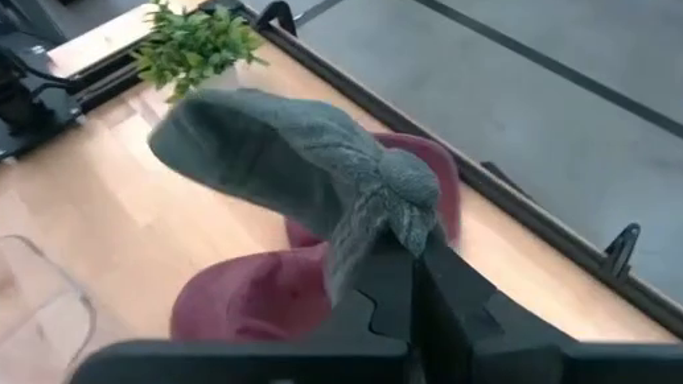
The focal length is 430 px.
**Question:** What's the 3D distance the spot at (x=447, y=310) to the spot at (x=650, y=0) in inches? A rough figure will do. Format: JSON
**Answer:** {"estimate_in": 103}

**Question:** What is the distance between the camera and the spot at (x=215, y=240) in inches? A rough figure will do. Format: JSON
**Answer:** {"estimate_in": 21}

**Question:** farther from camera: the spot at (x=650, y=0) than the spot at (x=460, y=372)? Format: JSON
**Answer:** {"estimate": true}

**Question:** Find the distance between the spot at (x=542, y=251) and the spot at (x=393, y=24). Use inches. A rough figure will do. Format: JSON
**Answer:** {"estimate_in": 70}

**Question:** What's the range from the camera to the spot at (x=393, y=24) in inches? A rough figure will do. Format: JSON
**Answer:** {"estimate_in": 80}

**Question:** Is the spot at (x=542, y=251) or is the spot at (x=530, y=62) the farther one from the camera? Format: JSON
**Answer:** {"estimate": "spot at (x=530, y=62)"}

